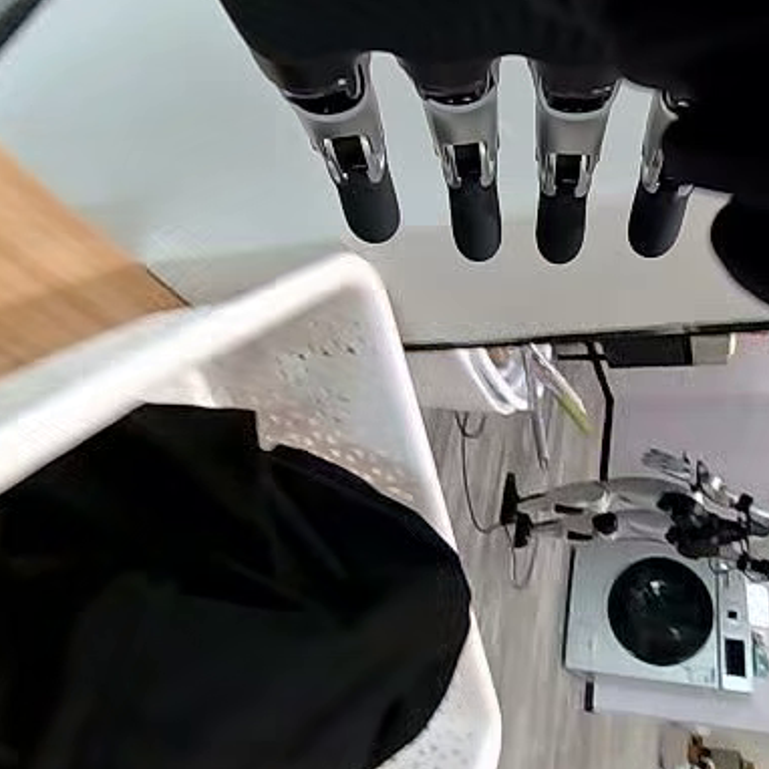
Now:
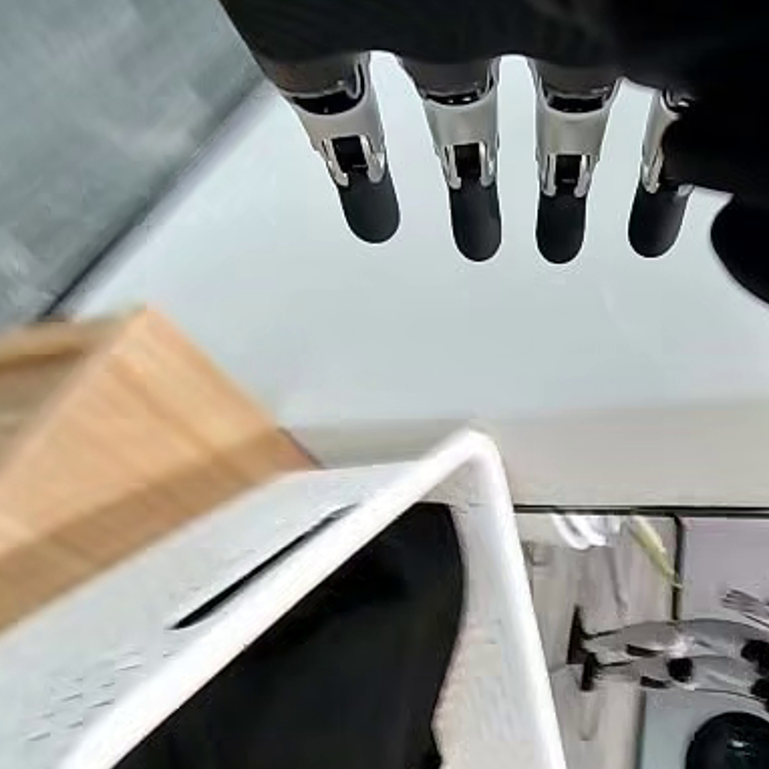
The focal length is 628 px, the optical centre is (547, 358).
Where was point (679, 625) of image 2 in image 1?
[604, 484]
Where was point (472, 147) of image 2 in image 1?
on the gripper
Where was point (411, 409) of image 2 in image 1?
[282, 237]
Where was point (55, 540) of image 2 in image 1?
out of view
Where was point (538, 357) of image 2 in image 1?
[419, 175]
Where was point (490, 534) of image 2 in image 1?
[378, 369]
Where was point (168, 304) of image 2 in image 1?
[13, 143]
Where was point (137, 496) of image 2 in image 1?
out of view
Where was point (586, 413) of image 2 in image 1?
hidden
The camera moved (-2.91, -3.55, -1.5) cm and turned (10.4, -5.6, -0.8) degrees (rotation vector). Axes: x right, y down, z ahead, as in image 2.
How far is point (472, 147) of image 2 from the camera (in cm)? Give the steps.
Same point in image 1: it moves with the camera, so can't triangulate
Estimated depth ≈ 14.4 cm
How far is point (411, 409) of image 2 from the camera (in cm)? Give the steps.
Same point in image 1: (282, 237)
Lens distortion: small
Without the rotation = (282, 237) rotated by (-10.4, 5.6, 0.8) degrees = (357, 352)
Shift in y = 352 − 409 = -57 px
Pixels from centre = 352 − 358 = -6 px
Depth = (focal length × move down − pixels from centre × move ahead) / shift = (628 × (-3.55) − (-6) × (-1.5)) / (-57) = (-2229.4 − 9) / (-57) = -2238.4 / (-57) = 39.3 cm
